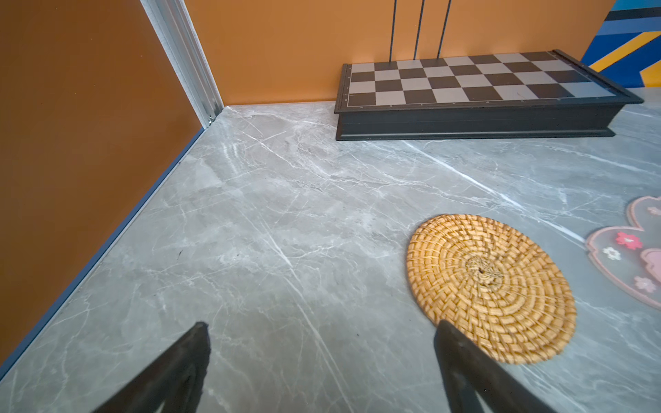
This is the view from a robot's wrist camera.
Pointing the fingers straight at the chessboard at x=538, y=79 calls for a shift of 0.273 m right and 0.087 m up.
The tan rattan coaster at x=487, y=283 sits 0.142 m from the gripper's fingertips.
